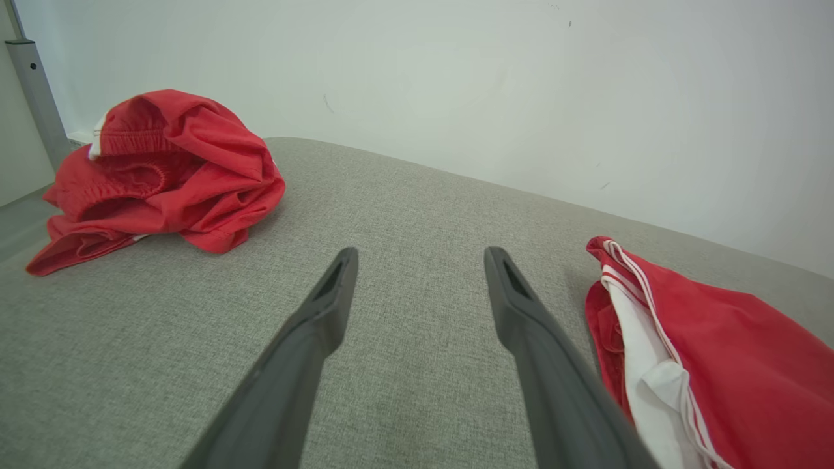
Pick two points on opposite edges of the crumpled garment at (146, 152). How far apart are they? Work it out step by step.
Actual size ≈ 9.0 cm
Endpoints: (139, 95), (156, 233)
Size in the image = √((156 - 139)² + (233 - 95)²) = 139 px
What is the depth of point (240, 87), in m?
0.605
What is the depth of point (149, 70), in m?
0.614
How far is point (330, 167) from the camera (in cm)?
38.1
